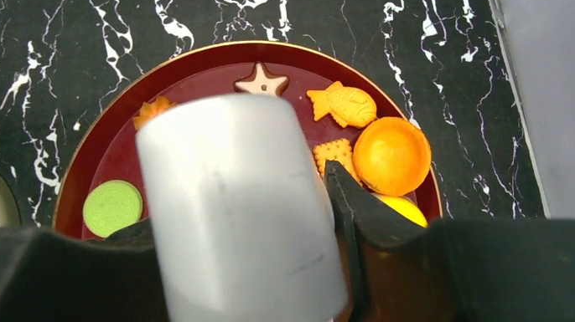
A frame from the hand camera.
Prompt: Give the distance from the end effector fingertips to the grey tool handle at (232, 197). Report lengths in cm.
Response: 6.9 centimetres.

